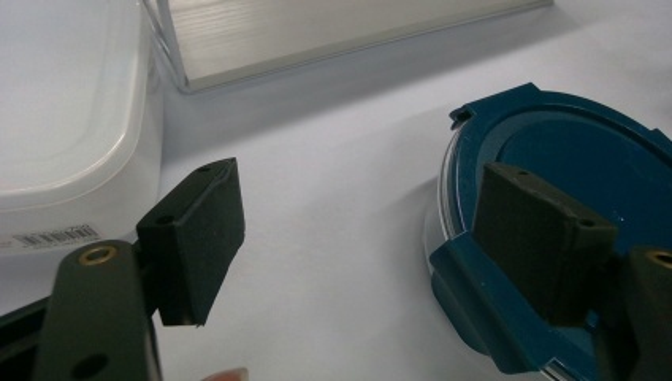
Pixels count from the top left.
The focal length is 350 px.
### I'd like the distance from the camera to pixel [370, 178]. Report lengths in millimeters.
About 215 mm from the camera.

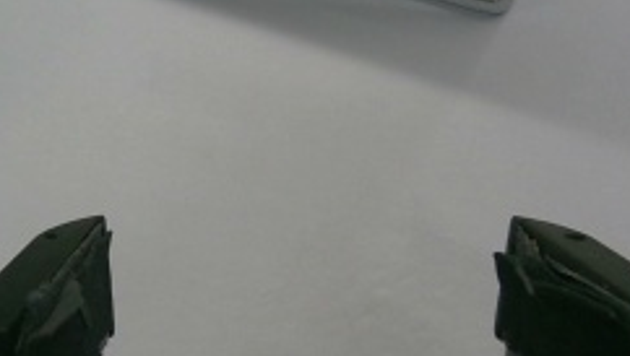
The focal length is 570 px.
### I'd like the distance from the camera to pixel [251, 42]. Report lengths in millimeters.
About 227 mm from the camera.

